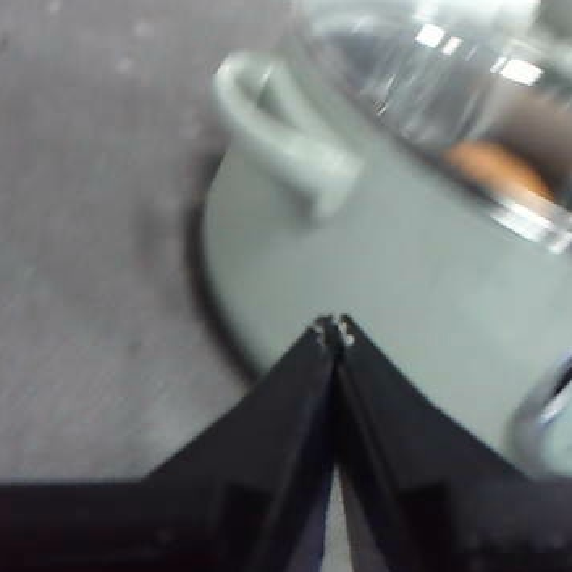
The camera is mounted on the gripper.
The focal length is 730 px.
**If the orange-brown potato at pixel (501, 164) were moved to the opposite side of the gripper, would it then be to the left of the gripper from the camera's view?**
yes

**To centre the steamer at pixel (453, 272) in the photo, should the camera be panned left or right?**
right

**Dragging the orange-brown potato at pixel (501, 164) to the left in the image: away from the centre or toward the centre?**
toward the centre

